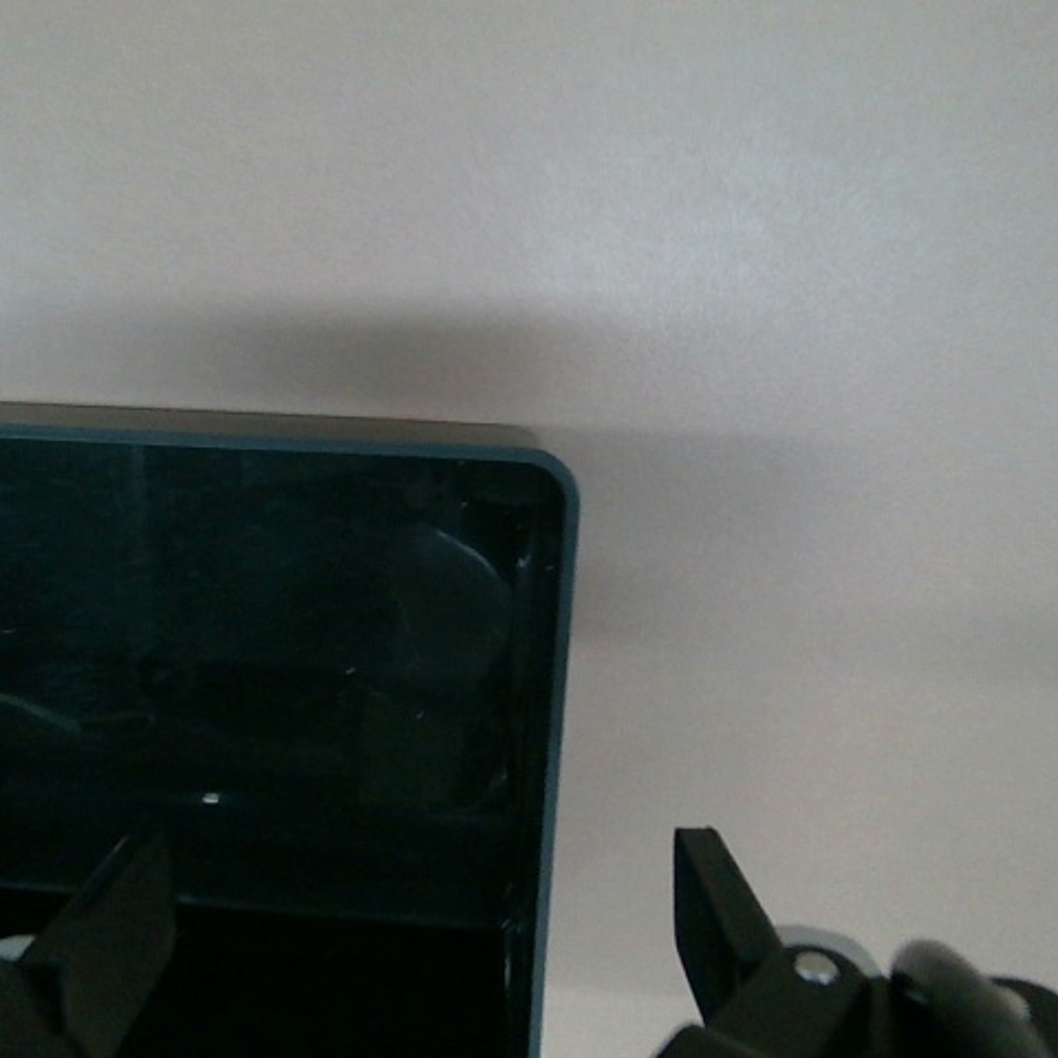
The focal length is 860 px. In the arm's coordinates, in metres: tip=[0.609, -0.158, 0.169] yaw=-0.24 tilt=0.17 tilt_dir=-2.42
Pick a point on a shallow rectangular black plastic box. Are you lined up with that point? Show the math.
Shallow rectangular black plastic box: pixel (265, 640)
Where the gripper would land: (491, 571)
Error right in the picture ≈ -0.093 m
Error up in the picture ≈ -0.032 m
Picture right, in the arm's axes = (cos(yaw), sin(yaw)) = (cos(-0.24), sin(-0.24)) = (0.971, -0.238)
Picture up, in the arm's axes = (-sin(yaw), cos(yaw)) = (0.238, 0.971)
Move = error right * picture right + error up * picture up = -0.093 * (0.971, -0.238) + (-0.032) * (0.238, 0.971) = (-0.098, -0.009) m
Target = tip + move = (0.609, -0.158) + (-0.098, -0.009) = (0.511, -0.167) m
Distance to move = sqrt((-0.098)^2 + (-0.009)^2) = 0.098 m
Lined up (within 0.02 m)? 0.098 >= 0.02, so no
